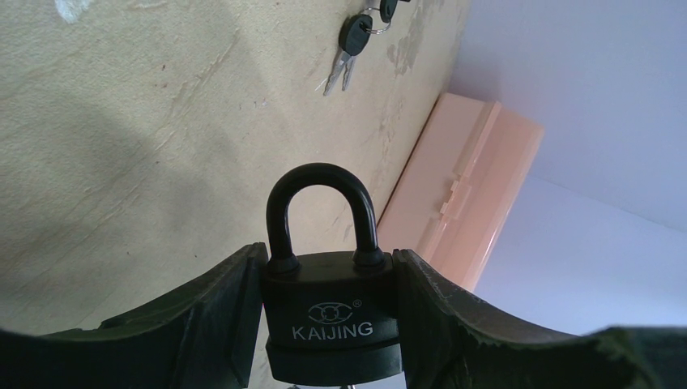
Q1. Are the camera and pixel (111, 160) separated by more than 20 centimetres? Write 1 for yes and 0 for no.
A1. 0

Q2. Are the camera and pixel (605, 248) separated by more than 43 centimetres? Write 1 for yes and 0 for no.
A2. 1

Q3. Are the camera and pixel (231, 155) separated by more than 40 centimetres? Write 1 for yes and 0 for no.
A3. 0

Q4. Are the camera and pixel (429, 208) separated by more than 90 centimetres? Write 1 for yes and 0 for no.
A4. 0

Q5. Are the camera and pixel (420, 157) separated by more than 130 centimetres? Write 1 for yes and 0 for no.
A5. 0

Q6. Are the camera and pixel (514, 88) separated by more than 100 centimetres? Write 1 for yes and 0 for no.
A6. 0

